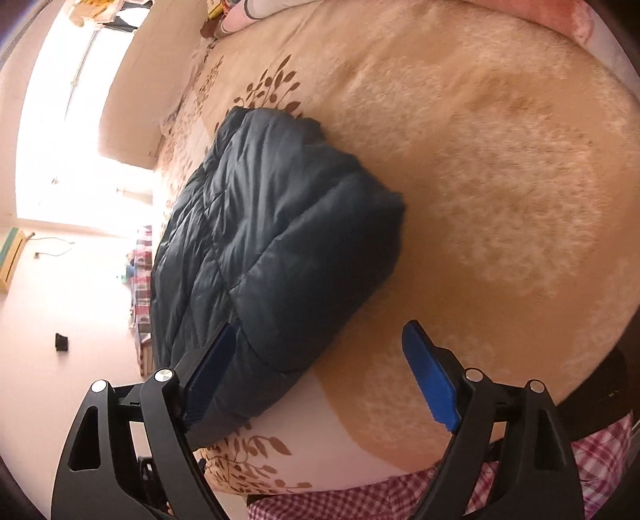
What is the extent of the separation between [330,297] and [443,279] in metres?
0.056

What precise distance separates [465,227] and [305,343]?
0.104 metres

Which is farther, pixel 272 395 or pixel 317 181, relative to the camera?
pixel 272 395

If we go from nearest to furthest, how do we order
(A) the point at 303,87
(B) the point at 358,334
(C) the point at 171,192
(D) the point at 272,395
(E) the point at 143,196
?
(B) the point at 358,334 < (D) the point at 272,395 < (A) the point at 303,87 < (C) the point at 171,192 < (E) the point at 143,196

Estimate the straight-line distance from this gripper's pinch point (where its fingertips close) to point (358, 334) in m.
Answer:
0.026

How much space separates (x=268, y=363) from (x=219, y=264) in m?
0.080

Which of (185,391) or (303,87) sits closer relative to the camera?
(185,391)

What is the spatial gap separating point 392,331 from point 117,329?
2237mm

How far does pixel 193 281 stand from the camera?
0.194m

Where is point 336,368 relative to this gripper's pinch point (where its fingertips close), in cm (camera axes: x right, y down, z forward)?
(1.0, 3.1, 2.1)

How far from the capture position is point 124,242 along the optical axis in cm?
205.8

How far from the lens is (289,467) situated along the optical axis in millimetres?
173

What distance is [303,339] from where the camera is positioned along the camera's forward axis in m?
0.131

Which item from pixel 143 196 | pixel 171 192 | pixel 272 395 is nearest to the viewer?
pixel 272 395

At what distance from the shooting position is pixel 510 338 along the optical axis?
0.082 meters

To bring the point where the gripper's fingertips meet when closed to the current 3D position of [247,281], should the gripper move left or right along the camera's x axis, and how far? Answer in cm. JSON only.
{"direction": "left", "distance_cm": 4.2}

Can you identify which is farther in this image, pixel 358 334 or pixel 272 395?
pixel 272 395

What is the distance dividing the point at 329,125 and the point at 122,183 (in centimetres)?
367.1

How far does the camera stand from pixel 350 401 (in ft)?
0.457

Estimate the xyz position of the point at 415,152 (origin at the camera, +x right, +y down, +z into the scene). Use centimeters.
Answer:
(5.5, -6.3, 12.3)

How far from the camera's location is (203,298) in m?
0.178

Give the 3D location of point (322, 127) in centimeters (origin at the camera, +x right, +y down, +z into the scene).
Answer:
(0.3, -11.0, 17.9)

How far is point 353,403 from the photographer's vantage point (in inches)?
5.40

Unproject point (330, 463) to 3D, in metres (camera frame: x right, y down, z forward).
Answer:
(0.009, 0.151, 0.143)

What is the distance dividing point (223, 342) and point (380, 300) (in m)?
0.084

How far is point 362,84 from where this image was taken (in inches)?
5.99

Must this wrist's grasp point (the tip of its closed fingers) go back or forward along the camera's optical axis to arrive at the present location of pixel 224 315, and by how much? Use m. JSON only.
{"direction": "forward", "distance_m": 0.029}
